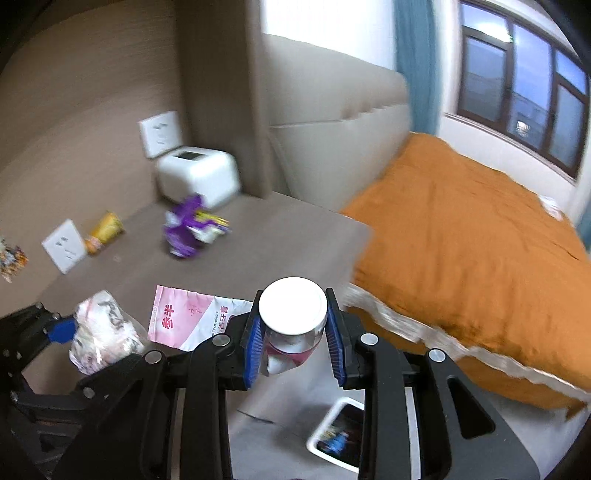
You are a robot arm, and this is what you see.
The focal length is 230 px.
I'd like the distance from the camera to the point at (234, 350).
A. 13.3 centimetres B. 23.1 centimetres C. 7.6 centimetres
C
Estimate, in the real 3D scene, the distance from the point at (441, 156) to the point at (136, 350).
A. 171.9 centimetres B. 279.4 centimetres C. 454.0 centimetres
A
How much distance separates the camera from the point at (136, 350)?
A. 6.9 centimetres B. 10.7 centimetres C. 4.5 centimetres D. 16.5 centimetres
B
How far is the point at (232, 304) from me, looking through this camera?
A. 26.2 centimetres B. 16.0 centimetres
B
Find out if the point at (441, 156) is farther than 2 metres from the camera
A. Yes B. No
B
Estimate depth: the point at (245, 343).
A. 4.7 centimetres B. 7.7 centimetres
B
